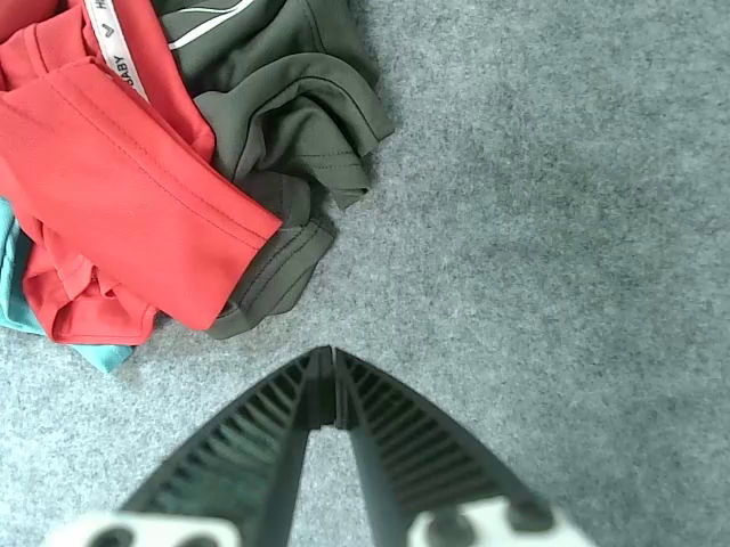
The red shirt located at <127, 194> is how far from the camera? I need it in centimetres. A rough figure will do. 18 centimetres.
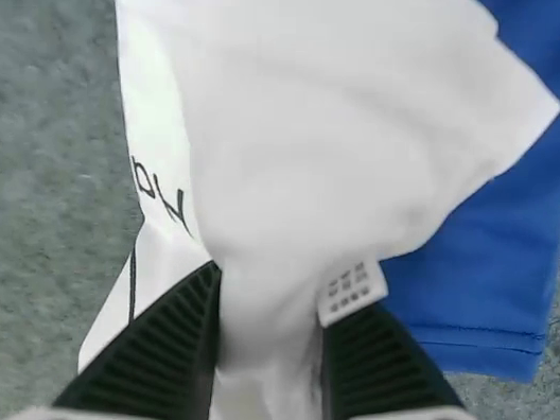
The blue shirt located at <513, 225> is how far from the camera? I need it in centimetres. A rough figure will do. 18 centimetres.
